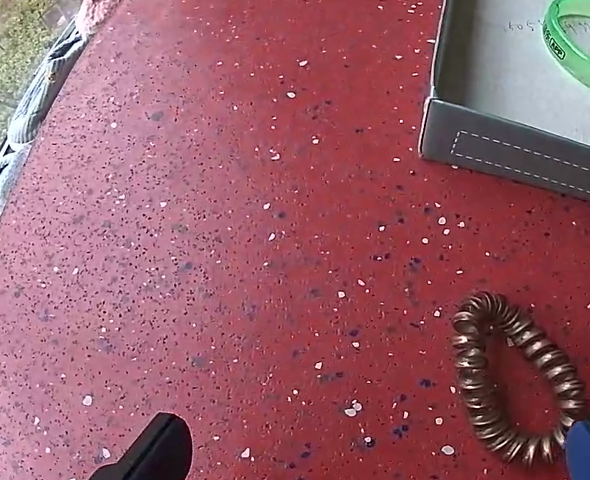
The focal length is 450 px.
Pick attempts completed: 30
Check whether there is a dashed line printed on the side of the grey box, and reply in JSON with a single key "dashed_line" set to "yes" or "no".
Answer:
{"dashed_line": "yes"}
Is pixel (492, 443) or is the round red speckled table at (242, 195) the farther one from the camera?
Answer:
Of pixel (492, 443) and the round red speckled table at (242, 195), the one sitting further away is the round red speckled table at (242, 195).
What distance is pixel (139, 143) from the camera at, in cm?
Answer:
From the lens, pixel (139, 143) is about 19.5 cm away.
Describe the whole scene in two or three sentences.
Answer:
A red surface speckled with white and dark flecks fills most of the view, with a shiny brownish coiled loop lying at the lower right. At the upper right is part of a grey box or tray with a bright green band inside it. Dark and blue tips poke in along the bottom edge, and some denim-like fabric and greenish ground show at the upper left.
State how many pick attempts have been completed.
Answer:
30 pick attempts have been completed.
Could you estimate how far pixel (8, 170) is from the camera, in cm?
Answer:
From the look of it, pixel (8, 170) is 65.8 cm from the camera.
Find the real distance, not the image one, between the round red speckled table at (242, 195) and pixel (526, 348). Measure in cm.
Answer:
Straight-line distance, the round red speckled table at (242, 195) to pixel (526, 348): 11.9 cm.
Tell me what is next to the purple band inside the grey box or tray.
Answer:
The band in there is green rather than purple, and next to it is some faint handwriting on the inside of the box or tray.
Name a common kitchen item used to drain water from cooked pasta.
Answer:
A colander is commonly used to drain cooked pasta.
